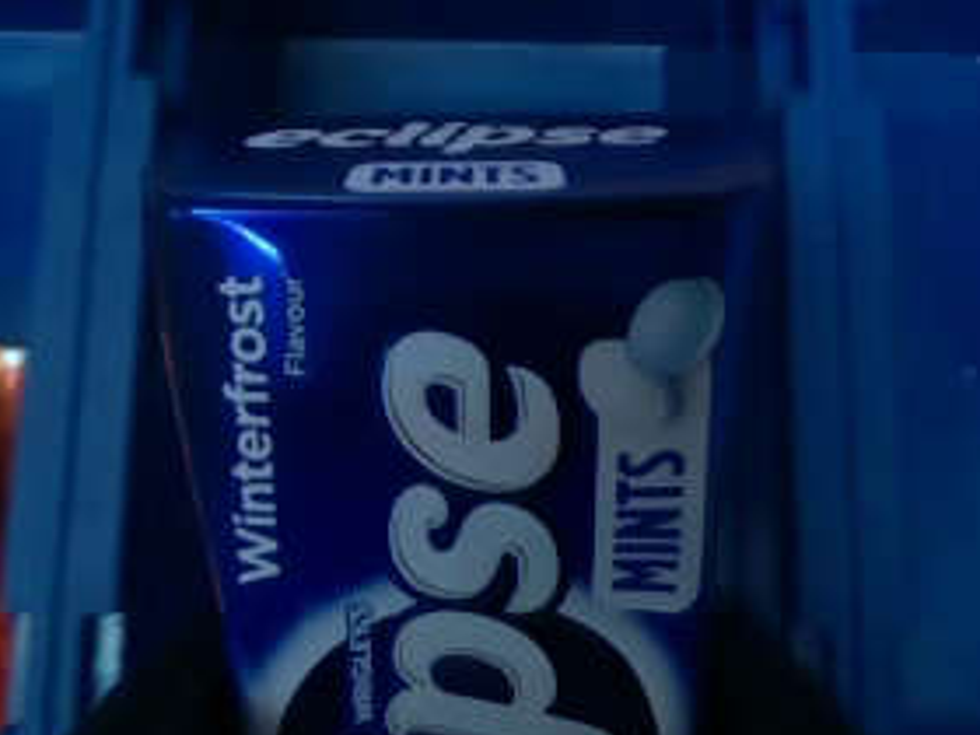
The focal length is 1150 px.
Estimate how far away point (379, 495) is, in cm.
6.8
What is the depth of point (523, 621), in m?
0.069
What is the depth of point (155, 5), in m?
0.165
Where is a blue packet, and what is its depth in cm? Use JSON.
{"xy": [449, 285], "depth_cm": 6.5}
